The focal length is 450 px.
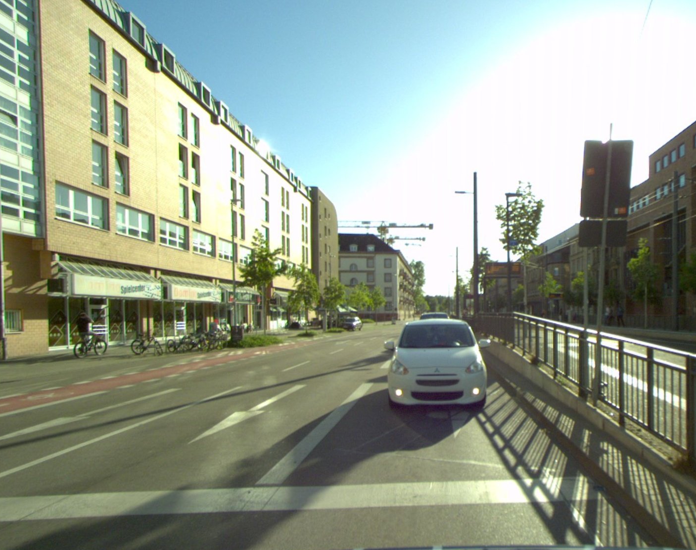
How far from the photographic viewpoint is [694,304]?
134 feet

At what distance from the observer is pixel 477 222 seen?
26.0 meters

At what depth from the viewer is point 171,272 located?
34.2 m

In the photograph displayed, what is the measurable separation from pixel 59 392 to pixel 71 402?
2148 millimetres

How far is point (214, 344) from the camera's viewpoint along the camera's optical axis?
987 inches

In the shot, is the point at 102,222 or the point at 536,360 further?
the point at 102,222

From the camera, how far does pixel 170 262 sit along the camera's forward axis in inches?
1280

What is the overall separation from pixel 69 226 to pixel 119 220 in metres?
4.15

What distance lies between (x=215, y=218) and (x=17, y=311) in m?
17.6

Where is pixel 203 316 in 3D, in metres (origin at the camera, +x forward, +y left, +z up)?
(38.05, 10.68, -3.39)

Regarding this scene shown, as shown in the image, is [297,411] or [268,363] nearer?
[297,411]

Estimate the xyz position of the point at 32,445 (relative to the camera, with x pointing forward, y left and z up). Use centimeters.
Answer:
(720, 432, -246)

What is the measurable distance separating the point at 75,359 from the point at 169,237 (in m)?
12.8

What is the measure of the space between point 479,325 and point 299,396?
13.5 meters

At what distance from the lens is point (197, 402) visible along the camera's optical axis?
9.98 m

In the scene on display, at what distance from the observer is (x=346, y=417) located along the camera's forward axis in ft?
24.7

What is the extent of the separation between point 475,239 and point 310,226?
1605 inches

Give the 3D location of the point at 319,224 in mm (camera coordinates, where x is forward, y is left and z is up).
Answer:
(67176, 3184, 6963)

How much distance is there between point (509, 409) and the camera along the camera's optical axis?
7338 mm

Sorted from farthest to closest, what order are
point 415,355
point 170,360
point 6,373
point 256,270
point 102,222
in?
1. point 256,270
2. point 102,222
3. point 170,360
4. point 6,373
5. point 415,355

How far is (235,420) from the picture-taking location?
7969 mm

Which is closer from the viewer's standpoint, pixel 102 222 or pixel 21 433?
pixel 21 433

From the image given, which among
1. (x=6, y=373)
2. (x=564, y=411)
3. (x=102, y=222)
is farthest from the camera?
(x=102, y=222)
